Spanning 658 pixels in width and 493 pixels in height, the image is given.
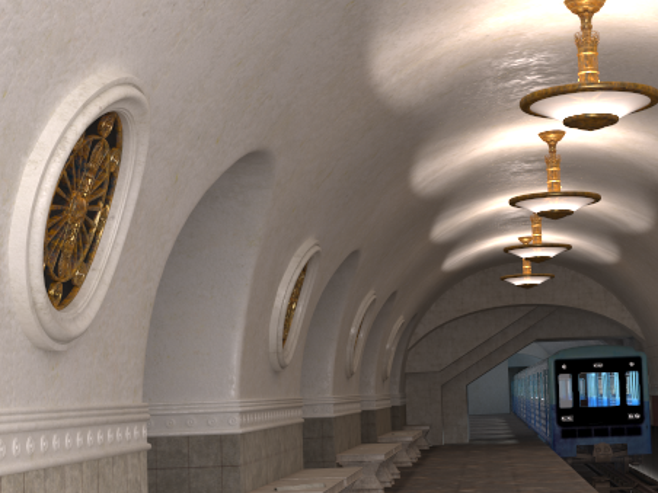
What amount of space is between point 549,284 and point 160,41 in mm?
22949

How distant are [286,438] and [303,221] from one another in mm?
2344

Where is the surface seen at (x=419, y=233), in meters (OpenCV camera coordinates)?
(1.25, -0.18, 17.72)

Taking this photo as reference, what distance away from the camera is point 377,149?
11.4m

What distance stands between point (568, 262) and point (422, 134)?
15483 mm

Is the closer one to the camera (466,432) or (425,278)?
(425,278)

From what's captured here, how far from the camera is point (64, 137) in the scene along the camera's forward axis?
519cm

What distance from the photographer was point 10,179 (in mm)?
4992

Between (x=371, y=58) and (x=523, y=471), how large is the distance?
11227mm

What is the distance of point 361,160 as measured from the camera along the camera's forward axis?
37.0ft

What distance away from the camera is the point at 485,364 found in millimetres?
30473

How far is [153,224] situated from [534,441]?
77.6 feet

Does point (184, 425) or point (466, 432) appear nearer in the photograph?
point (184, 425)

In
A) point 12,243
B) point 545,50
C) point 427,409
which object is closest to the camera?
point 12,243

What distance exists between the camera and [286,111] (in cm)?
833

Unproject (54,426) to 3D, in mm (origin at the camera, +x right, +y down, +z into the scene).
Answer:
(-1180, 783, 5689)

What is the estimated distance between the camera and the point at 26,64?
15.7 ft

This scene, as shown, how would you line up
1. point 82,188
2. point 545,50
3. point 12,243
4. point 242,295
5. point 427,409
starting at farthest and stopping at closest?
point 427,409 → point 545,50 → point 242,295 → point 82,188 → point 12,243

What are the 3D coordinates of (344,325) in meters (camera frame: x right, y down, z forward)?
(0.20, 0.98, 16.12)

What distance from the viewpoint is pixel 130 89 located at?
556 cm

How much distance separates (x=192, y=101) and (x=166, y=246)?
0.99 meters

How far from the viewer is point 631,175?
1582cm
